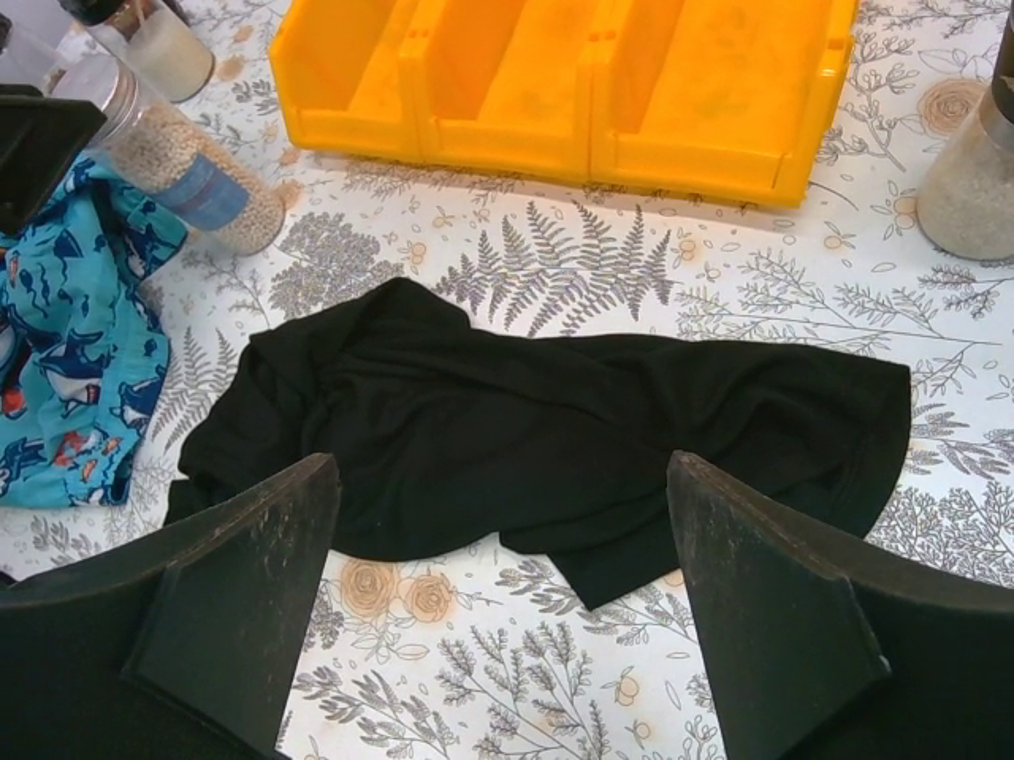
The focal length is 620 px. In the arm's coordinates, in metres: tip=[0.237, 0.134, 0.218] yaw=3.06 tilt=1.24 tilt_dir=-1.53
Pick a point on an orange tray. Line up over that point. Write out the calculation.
Orange tray: pixel (691, 95)
Going straight down, the gripper lands at: (631, 543)
Gap right in the image ≈ 0.057 m
Gap up in the image ≈ 0.278 m
Image right, in the arm's axes = (cos(yaw), sin(yaw)) = (cos(3.06), sin(3.06)) = (-0.997, 0.082)
Image up, in the arm's axes = (-sin(yaw), cos(yaw)) = (-0.082, -0.997)
Move = gap right * image right + gap up * image up = 0.057 * (-0.997, 0.082) + 0.278 * (-0.082, -0.997) = (-0.080, -0.272) m
New position = tip + move = (0.237, 0.134) + (-0.080, -0.272) = (0.157, -0.138) m
Distance to move = sqrt((-0.080)^2 + (-0.272)^2) = 0.284 m
Lined up before moving (within 0.02 m)? 0.284 >= 0.02, so no
